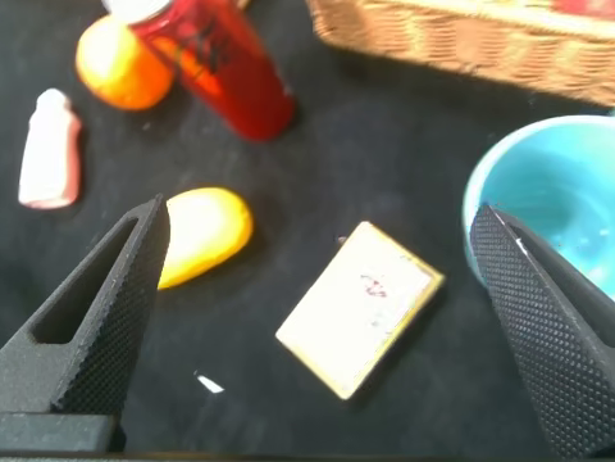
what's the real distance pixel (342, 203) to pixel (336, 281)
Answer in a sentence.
That's roughly 6.0 cm.

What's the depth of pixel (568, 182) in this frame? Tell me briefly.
Close to 21.2 cm.

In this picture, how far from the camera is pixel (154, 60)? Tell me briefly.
About 33.6 cm from the camera.

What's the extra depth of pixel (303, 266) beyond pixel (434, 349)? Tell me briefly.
Roughly 4.0 cm.

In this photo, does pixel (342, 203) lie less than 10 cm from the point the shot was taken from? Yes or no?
No

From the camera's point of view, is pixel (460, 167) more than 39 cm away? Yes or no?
No

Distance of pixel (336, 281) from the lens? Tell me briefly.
About 27.5 cm.

